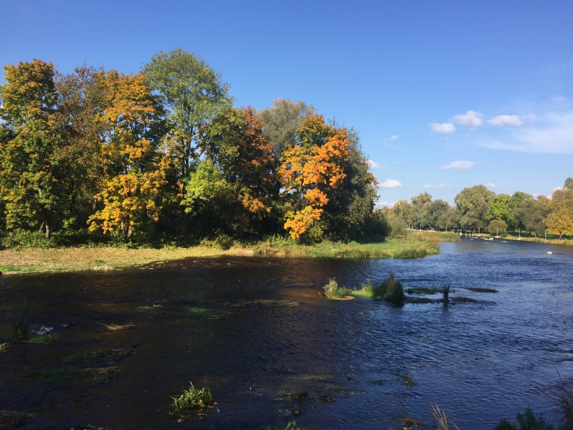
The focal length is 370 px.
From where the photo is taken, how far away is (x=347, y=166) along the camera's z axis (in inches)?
1694

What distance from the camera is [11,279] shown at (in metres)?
19.5

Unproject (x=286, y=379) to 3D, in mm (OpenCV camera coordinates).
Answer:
(-7, 4032, 9125)

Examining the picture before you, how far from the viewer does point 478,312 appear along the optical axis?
55.7 ft

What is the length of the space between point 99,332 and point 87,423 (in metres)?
5.76

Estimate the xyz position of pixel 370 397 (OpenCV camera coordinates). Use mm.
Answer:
(1871, 4086, 8312)

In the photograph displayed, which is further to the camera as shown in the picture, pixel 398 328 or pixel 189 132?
pixel 189 132

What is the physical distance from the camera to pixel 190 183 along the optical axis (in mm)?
32188

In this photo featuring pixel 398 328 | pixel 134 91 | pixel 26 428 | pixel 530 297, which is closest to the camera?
pixel 26 428

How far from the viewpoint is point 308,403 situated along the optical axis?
7.88 m

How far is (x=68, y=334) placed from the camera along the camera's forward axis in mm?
11695

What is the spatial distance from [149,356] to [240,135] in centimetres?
2983

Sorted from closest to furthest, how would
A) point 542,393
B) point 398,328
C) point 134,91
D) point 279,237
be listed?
point 542,393, point 398,328, point 134,91, point 279,237

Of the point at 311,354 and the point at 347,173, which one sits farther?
the point at 347,173

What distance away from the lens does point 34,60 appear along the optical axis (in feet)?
89.8

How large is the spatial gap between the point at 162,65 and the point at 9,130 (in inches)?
507

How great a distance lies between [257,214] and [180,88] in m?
14.2

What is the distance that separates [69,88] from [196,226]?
53.4 ft

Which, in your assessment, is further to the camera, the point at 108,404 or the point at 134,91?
the point at 134,91

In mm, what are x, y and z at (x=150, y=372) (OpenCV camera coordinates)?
(-3360, 3900, 9203)

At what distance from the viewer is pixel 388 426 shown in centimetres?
708

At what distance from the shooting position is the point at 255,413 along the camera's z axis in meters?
7.34

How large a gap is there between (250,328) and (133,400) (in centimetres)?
585
